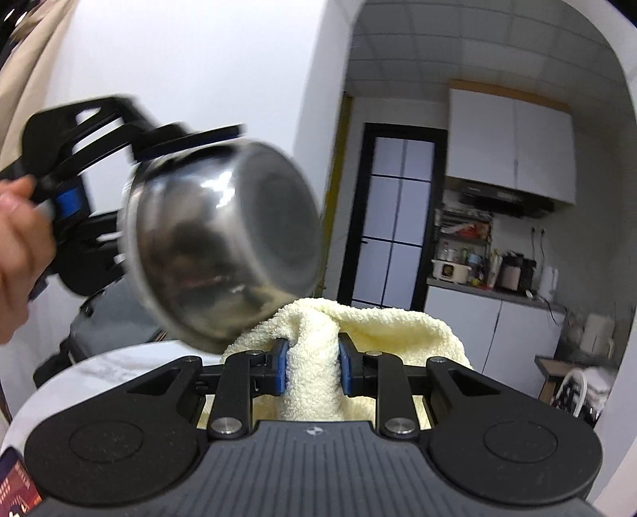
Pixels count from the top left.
[request] how much behind pixel [411, 488] is pixel [94, 341]
(Unit: meters)
[reply] 0.513 m.
[request] Work out how far pixel [365, 259] is from the camera's viewpoint. (Unit: meters)
[reply] 2.434 m.
[request] What's the distance from my viewpoint to pixel [462, 403], in meters?
[reply] 0.061 m.
[request] How far is pixel [346, 119] from pixel [411, 488], in meters?
[reply] 2.741 m.
[request] Which is more close to camera, pixel [99, 305] or pixel [346, 119]?
[reply] Pixel [99, 305].
